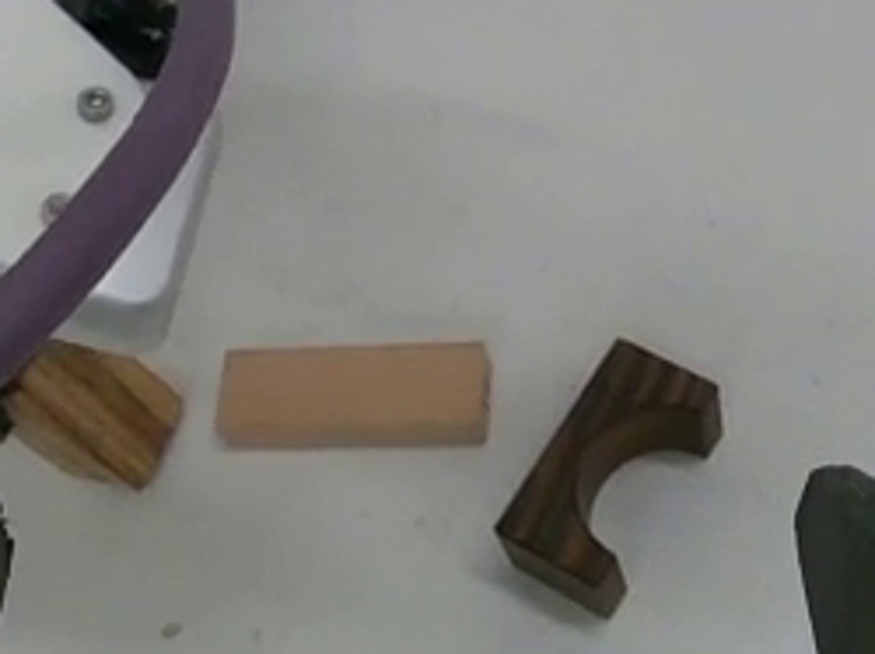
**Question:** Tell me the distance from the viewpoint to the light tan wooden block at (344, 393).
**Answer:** 0.377m

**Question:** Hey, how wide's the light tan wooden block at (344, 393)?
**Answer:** 0.027m

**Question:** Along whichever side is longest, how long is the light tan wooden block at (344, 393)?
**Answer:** 0.074m

